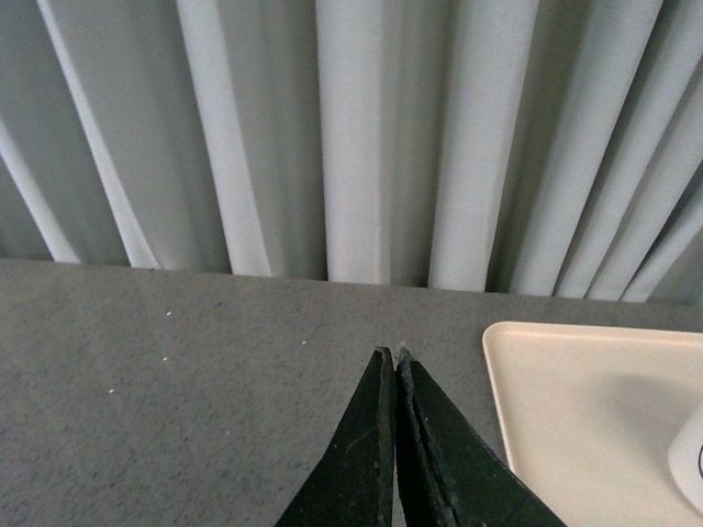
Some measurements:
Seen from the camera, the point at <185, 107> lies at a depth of 18.9 inches.
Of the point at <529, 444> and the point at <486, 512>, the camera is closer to the point at <486, 512>.
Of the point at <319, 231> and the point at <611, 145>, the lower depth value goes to the point at <611, 145>.
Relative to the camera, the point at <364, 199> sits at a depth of 18.8 inches.
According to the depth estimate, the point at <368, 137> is 17.1 inches from the camera.
